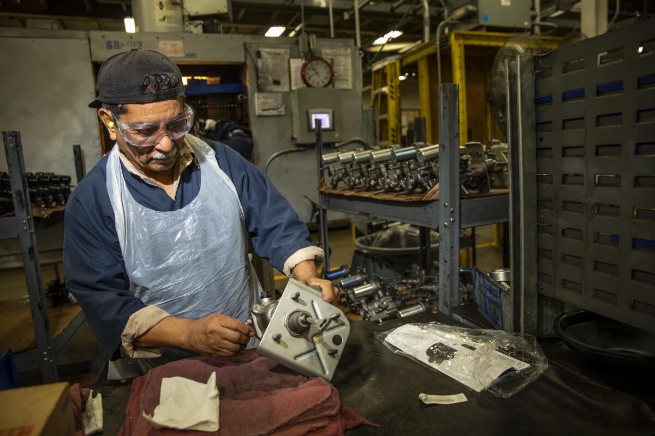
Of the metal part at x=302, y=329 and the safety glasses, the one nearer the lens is the metal part.
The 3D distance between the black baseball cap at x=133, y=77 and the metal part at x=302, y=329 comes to 66.3 cm.
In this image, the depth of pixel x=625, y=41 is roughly 93.0 cm.
